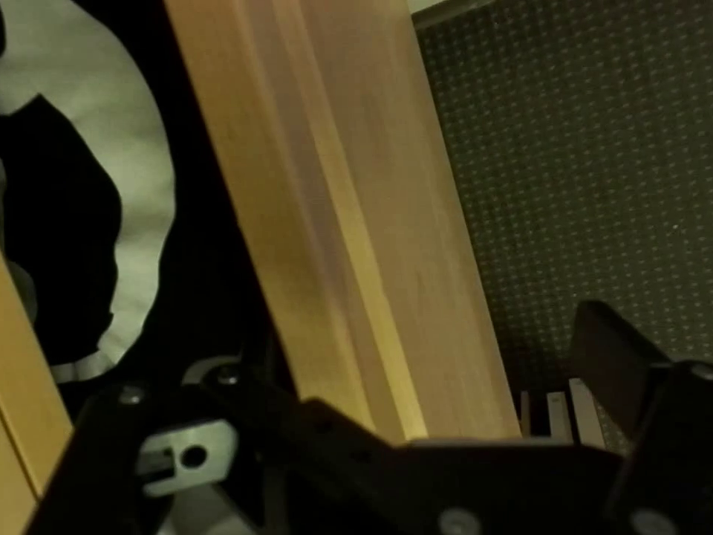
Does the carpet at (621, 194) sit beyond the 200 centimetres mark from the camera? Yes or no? No.
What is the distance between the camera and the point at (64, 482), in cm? 8.2 centimetres.
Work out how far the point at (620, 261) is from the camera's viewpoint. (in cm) Close to 108.1 centimetres.
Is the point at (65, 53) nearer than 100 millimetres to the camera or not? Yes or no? No.
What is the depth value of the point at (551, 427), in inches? Approximately 41.1 inches.
